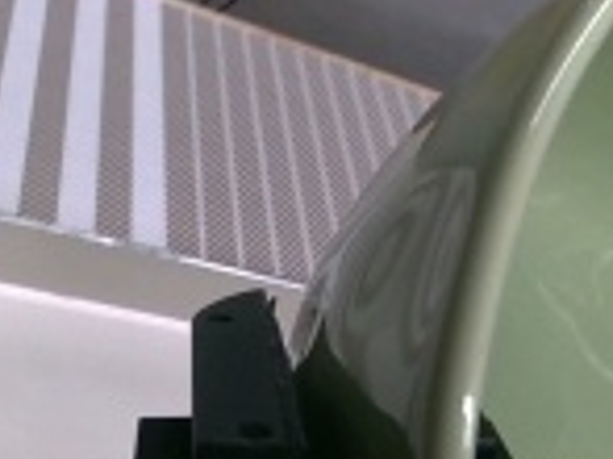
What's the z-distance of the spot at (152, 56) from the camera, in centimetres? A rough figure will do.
34 centimetres.
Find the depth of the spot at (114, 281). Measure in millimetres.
238 millimetres.
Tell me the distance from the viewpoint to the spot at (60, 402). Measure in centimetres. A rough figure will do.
21 centimetres.
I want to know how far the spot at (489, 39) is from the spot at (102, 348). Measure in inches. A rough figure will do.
90 inches.
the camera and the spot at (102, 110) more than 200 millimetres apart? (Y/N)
Y.
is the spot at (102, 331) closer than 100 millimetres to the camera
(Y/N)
N.
